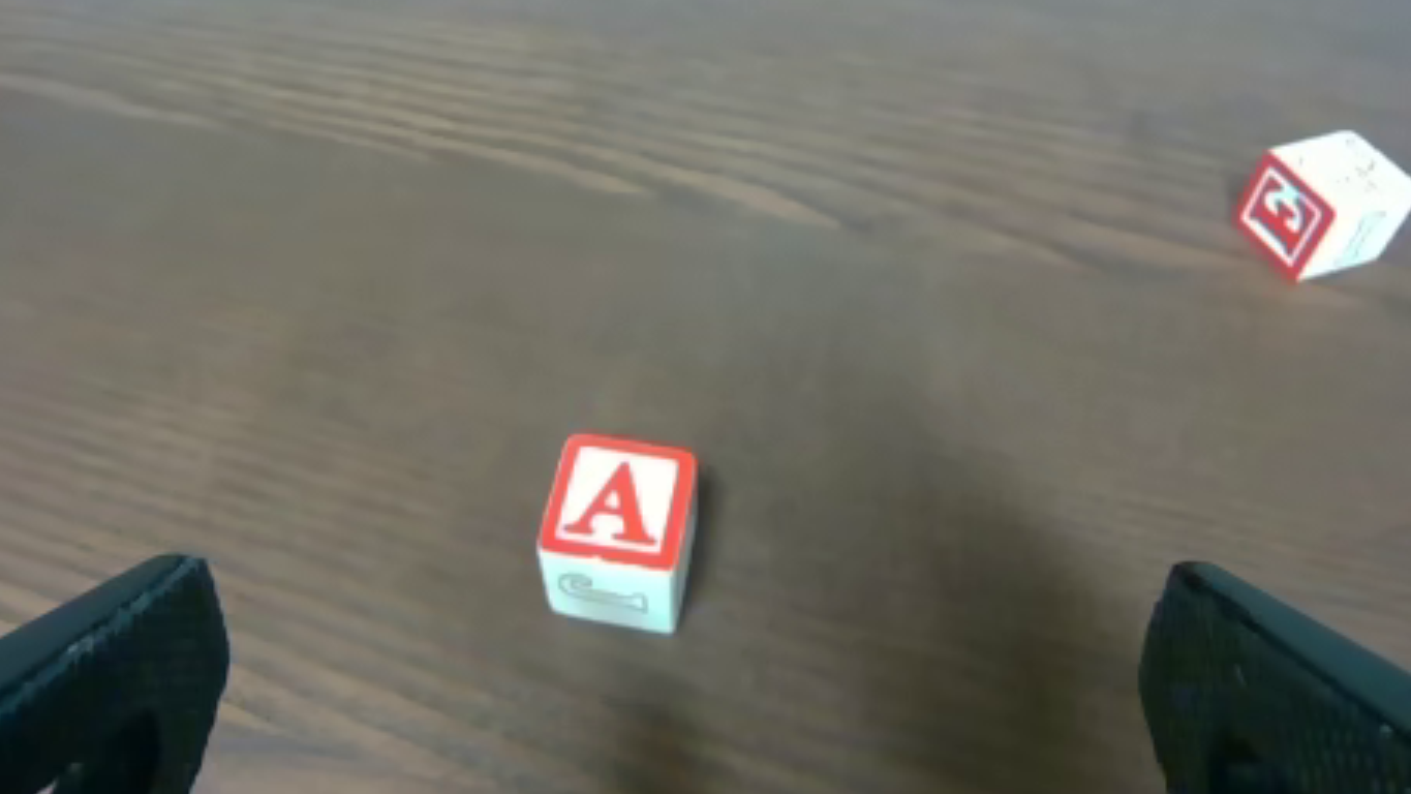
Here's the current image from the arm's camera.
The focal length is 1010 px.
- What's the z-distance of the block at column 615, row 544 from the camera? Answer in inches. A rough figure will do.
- 8 in
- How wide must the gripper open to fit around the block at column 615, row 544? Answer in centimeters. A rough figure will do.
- 3 cm
